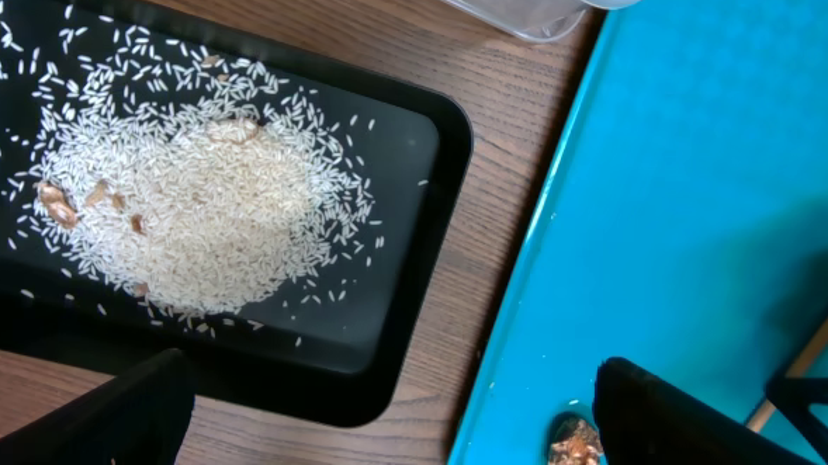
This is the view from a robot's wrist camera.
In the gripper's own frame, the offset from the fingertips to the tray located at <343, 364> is 1.3 inches left, 5.4 inches down and 5.6 inches forward.
